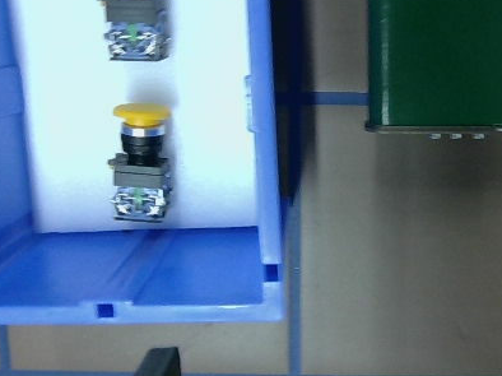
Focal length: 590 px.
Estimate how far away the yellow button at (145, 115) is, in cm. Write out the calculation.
Real size ≈ 3.5 cm
Endpoints: (115, 115), (170, 115)
Size in the image = 170 - 115 = 55 px
Distance from the camera = focal length · real size / size in the image = 590 · 3.5 / 55 = 37.5 cm
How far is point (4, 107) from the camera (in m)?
0.39
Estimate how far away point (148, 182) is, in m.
0.40
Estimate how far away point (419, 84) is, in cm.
38.1
